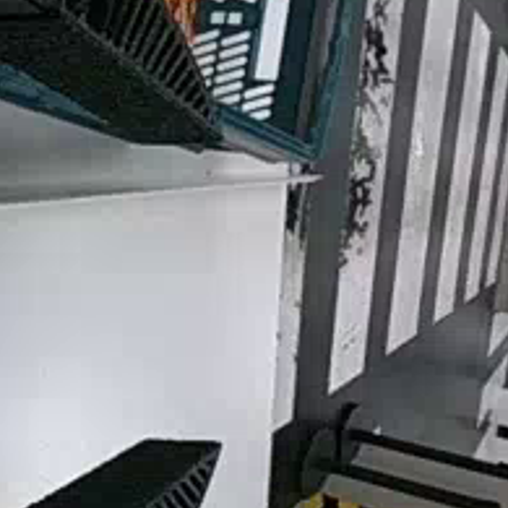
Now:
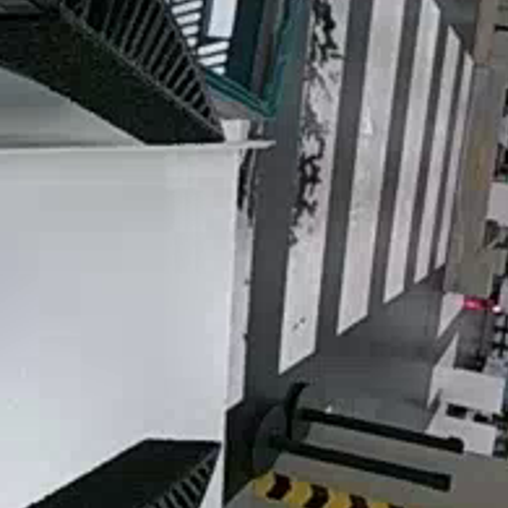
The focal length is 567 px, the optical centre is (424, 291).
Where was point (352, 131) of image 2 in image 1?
[403, 154]
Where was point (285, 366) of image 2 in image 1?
[334, 386]
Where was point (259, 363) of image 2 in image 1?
[308, 384]
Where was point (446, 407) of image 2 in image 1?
[496, 428]
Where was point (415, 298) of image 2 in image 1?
[465, 317]
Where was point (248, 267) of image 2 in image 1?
[299, 289]
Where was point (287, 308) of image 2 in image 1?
[337, 329]
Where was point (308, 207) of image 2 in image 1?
[359, 228]
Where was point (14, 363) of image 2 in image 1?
[62, 404]
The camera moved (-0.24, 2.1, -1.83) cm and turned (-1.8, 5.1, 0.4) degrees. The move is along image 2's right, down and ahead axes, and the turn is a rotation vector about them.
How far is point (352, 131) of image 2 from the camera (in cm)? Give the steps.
Same point in image 1: (403, 154)
Lens distortion: small
With the camera's turn undone = (403, 154) rotated by (1.8, -5.1, -0.4) degrees = (351, 134)
Parallax in y = 134 - 131 = 3 px, too small to triangulate
Depth by eye ≈ 303.5 cm
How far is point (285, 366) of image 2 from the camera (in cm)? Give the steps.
Same point in image 1: (334, 386)
Lens distortion: small
With the camera's turn undone = (334, 386) rotated by (1.8, -5.1, -0.4) degrees = (283, 370)
Parallax in y = 370 - 366 = 4 px, too small to triangulate
Depth by eye ≈ 273.3 cm
